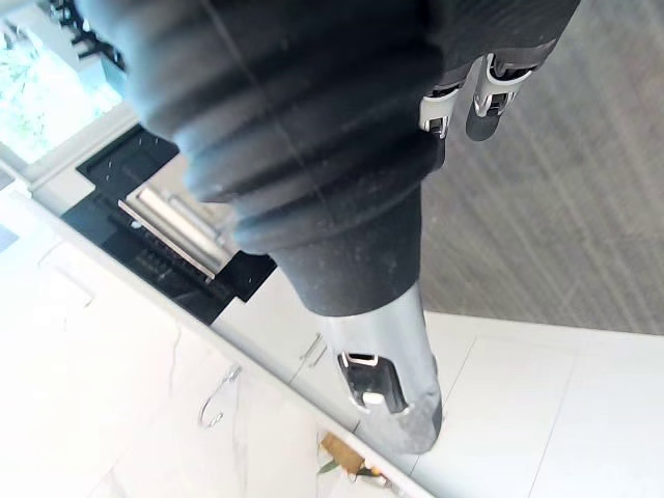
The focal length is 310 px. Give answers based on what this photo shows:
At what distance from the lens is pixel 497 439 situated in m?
1.012

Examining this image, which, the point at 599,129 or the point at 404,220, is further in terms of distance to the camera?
the point at 599,129

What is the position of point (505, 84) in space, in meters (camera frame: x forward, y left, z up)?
(0.144, -0.083, 0.082)

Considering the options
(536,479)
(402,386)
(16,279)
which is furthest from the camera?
(16,279)

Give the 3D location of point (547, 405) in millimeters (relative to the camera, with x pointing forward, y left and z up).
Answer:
(999, -707, -456)

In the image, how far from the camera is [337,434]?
141.9 centimetres

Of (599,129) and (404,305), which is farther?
(599,129)

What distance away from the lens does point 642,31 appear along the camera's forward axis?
0.458 m

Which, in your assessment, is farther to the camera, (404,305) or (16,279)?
(16,279)

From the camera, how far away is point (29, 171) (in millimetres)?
978

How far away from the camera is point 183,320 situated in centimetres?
116.9

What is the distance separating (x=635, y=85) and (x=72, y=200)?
4.750ft

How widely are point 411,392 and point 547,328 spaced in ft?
4.565

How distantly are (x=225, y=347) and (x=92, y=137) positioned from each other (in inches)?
35.09

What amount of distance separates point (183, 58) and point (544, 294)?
47.70 inches

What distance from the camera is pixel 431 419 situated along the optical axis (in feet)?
0.287

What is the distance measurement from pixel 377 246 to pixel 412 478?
1289 millimetres

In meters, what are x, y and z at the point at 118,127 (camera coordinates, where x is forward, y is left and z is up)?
(1.134, 0.748, 0.489)

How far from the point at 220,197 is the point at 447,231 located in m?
1.088

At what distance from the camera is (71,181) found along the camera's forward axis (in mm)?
1035

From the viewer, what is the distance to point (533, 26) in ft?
0.282

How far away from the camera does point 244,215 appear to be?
6.4 cm

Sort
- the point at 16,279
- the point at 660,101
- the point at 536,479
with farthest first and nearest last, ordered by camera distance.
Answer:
1. the point at 16,279
2. the point at 536,479
3. the point at 660,101
